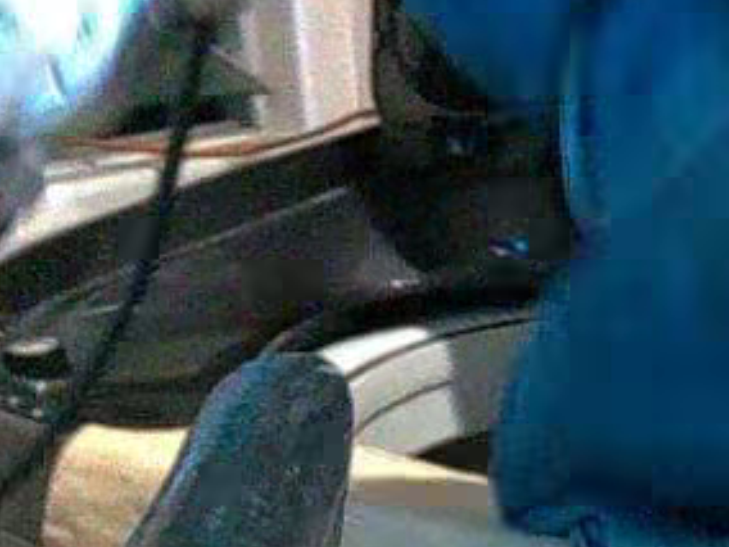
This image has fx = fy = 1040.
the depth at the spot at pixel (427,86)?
About 70.6 cm from the camera.
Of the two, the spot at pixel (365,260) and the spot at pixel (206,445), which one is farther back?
The spot at pixel (365,260) is more distant.
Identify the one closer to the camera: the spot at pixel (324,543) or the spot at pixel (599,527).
Pretty sure it's the spot at pixel (324,543).
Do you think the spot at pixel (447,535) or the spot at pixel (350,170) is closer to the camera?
The nearer one is the spot at pixel (447,535).
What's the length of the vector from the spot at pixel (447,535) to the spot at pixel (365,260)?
Just about 42.0 cm.
